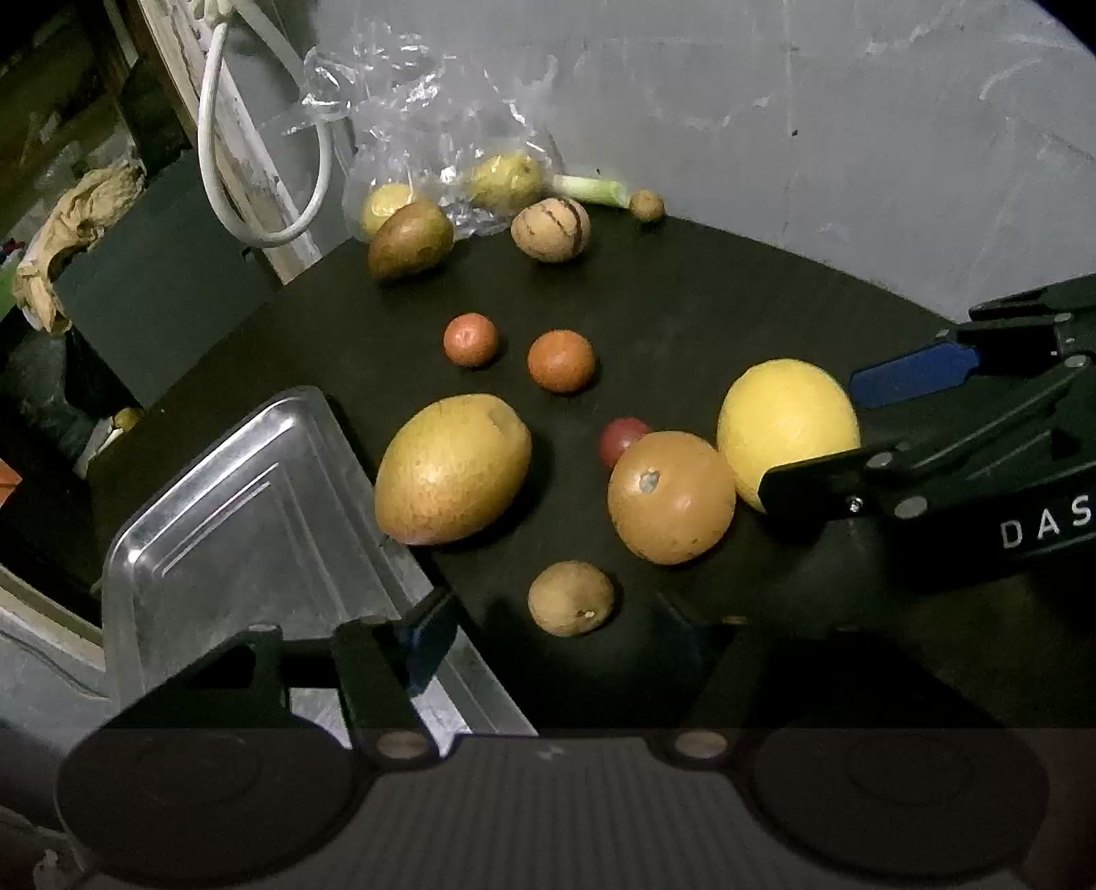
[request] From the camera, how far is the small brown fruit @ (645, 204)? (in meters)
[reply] 0.322 m
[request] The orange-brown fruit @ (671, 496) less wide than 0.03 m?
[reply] no
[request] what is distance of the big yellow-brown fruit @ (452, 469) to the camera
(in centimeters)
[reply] 18.3 cm
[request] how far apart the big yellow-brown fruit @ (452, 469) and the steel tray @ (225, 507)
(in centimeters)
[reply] 18.1 cm
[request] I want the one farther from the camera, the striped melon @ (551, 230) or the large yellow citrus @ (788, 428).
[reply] the striped melon
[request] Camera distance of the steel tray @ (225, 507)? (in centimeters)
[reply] 26.2 cm
